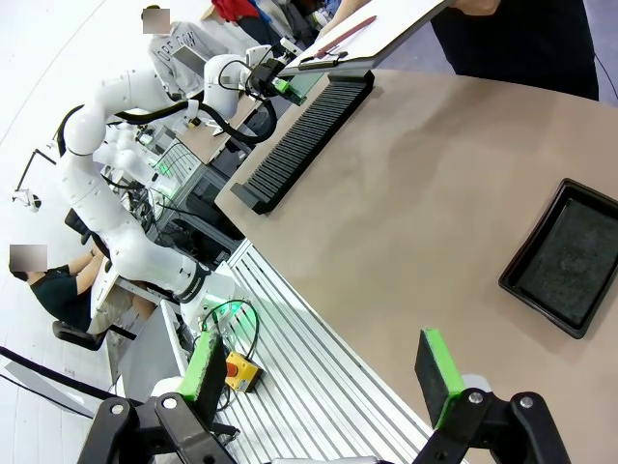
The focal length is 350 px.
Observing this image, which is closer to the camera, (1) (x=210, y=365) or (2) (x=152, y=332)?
(1) (x=210, y=365)

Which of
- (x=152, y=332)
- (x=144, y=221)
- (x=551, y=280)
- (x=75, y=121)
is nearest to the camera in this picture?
(x=551, y=280)

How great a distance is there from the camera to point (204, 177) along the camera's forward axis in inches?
78.78

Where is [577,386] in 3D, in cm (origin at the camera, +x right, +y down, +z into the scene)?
(31.3, 17.3, 29.2)

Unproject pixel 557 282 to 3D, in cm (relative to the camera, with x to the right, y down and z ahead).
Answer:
(31.6, 5.7, 36.2)

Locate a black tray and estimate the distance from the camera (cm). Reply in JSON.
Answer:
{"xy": [565, 256], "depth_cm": 36.8}

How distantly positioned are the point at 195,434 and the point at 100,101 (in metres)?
0.847

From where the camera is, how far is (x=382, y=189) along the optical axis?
660 mm

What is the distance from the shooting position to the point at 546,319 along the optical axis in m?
0.360

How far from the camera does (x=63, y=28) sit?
293.6 centimetres

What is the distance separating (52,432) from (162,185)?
206.0cm

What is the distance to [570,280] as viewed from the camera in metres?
0.350

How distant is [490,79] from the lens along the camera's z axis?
613 mm

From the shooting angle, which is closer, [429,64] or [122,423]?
[122,423]

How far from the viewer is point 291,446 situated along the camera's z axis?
25.97 inches

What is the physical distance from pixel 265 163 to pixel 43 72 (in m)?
4.186

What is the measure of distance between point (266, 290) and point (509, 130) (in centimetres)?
73.1

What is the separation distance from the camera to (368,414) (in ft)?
1.975
